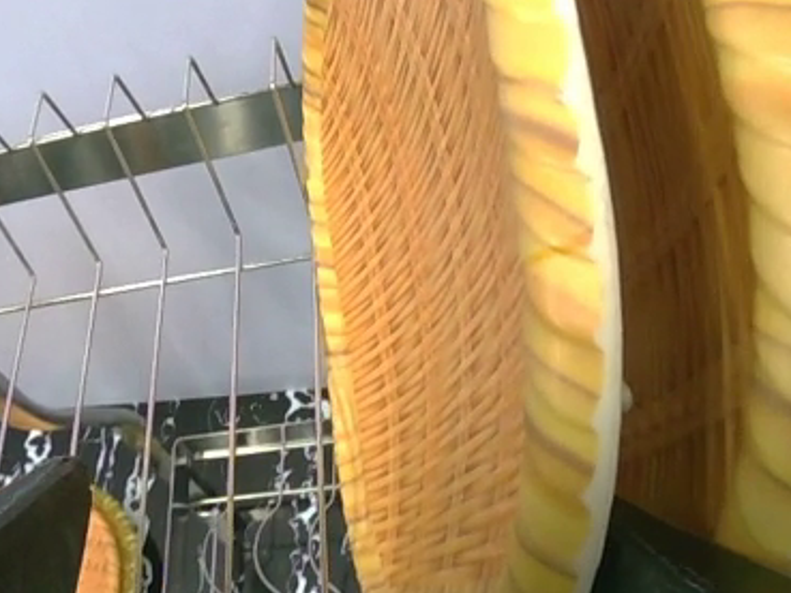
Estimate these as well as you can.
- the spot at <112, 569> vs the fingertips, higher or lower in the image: Lower
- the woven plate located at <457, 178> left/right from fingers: Right: 3.3 cm
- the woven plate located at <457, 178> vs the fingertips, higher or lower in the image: Higher
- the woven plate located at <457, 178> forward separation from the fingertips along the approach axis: 6.3 cm
